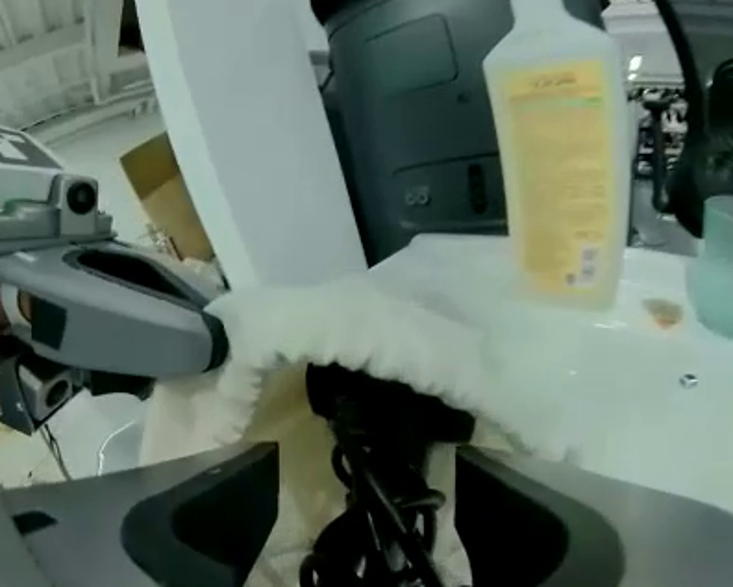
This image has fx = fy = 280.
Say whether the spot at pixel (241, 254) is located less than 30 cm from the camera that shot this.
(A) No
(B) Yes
A
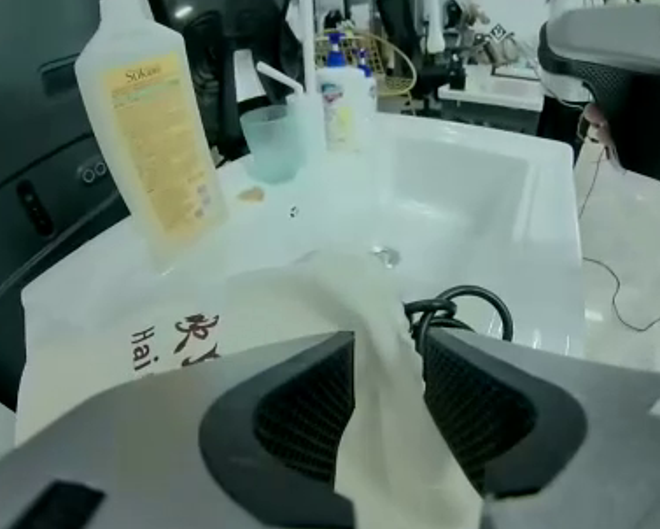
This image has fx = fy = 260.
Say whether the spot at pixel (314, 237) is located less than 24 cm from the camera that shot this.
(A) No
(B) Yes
A
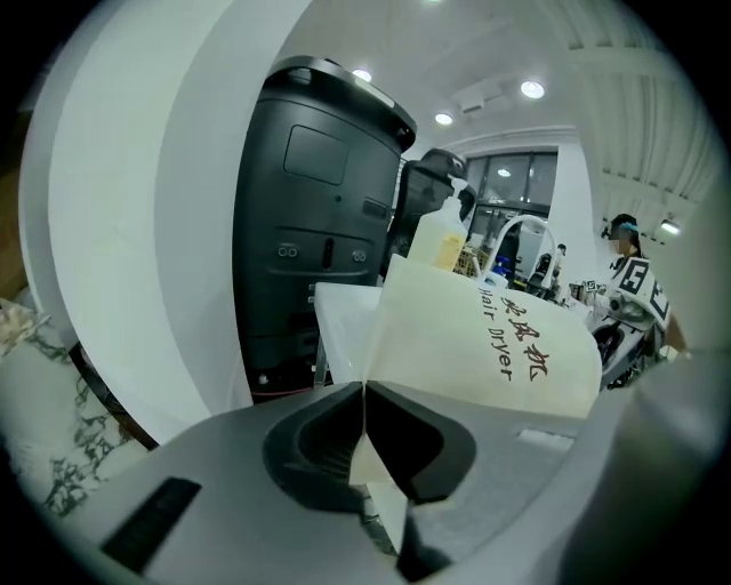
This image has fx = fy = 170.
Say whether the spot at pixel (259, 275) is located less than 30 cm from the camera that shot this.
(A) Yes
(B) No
B
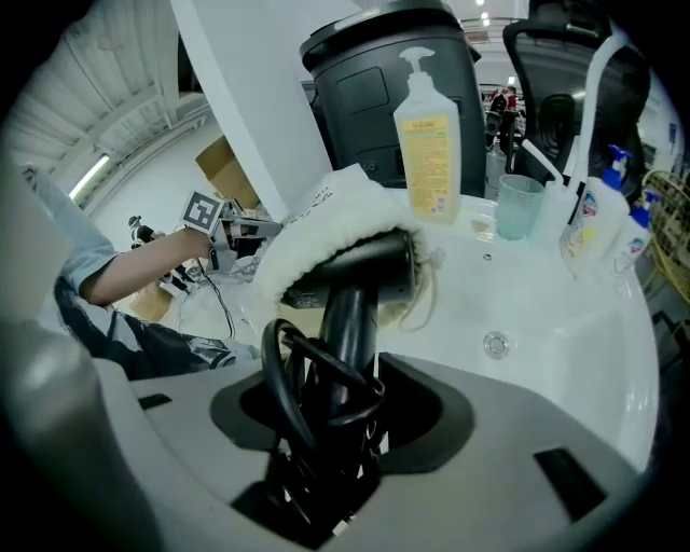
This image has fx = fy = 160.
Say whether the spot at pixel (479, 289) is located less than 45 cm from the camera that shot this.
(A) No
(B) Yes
B
